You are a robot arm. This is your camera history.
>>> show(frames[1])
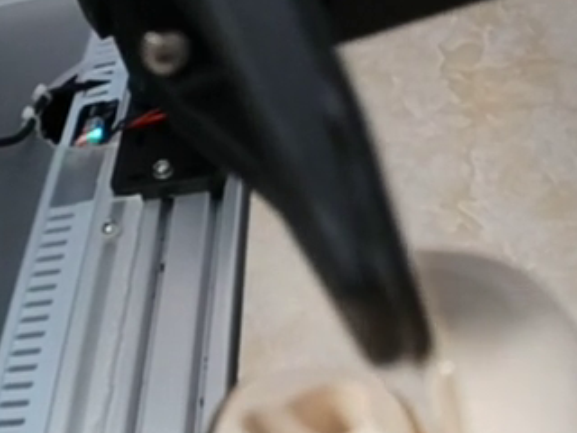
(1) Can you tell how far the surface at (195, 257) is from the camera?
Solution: Roughly 19.6 inches.
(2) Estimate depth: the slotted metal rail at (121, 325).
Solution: The camera is 18.7 inches from the slotted metal rail at (121, 325).
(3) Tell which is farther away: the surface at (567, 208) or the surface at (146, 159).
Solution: I think the surface at (146, 159).
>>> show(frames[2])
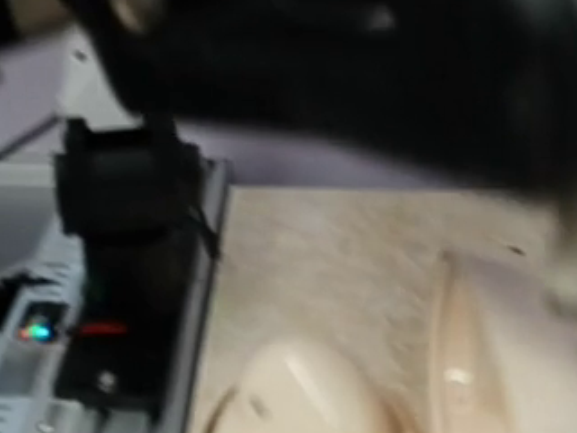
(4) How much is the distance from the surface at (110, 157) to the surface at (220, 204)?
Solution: Straight line: 9.1 inches.
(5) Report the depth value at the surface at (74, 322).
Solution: 23.7 inches.
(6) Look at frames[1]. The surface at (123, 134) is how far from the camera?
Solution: It's about 22.4 inches away.
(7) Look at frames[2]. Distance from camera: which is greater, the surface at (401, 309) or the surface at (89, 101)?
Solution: My answer is the surface at (401, 309).
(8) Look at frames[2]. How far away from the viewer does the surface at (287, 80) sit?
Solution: Roughly 3.2 inches from the viewpoint.
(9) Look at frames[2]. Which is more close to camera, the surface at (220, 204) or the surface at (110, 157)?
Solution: The surface at (110, 157) sits closer.
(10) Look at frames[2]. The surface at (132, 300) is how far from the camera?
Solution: I'd say 23.2 inches.
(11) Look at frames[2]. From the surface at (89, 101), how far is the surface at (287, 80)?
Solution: They're about 17.9 inches apart.
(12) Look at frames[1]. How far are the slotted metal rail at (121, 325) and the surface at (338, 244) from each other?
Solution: Just about 16.4 inches.
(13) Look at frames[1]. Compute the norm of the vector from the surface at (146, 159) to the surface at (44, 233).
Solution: About 3.0 inches apart.
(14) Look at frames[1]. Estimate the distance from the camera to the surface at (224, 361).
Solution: That's 17.5 inches.
